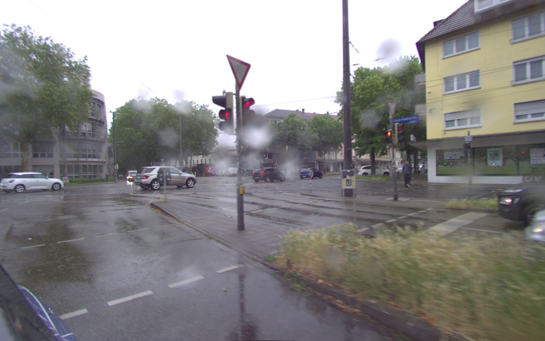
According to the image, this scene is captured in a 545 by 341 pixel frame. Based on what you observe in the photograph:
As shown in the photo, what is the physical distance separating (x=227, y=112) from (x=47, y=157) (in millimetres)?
57392

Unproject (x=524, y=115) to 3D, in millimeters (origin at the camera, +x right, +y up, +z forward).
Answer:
(17117, 3476, 18881)

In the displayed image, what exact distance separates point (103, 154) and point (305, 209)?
61.9m

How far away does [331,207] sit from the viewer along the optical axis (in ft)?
33.3

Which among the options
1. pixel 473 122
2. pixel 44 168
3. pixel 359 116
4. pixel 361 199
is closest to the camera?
pixel 361 199

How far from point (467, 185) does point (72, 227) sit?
957 inches

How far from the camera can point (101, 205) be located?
11.9 metres

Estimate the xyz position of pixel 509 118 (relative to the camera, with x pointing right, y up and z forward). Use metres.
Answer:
(16.46, 3.38, 19.33)

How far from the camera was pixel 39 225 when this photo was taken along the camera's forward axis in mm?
8088

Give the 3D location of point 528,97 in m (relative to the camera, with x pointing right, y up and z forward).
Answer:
(17.05, 4.61, 18.58)

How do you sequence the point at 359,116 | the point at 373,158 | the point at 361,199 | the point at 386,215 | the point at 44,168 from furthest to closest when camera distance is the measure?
the point at 44,168 → the point at 373,158 → the point at 359,116 → the point at 361,199 → the point at 386,215

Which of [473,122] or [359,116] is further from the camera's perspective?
[359,116]

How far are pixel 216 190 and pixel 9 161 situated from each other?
4783cm

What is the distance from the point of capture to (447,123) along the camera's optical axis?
73.1ft

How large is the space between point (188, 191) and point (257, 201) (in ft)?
31.2

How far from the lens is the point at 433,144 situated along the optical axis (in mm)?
22942

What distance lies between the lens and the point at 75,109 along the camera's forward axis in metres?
36.3

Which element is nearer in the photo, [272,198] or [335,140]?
[272,198]

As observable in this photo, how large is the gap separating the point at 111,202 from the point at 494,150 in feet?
80.3

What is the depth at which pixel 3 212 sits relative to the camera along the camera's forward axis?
1046 cm

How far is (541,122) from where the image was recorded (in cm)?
1815

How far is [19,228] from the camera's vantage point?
7671 mm

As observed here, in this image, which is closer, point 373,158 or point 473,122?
point 473,122
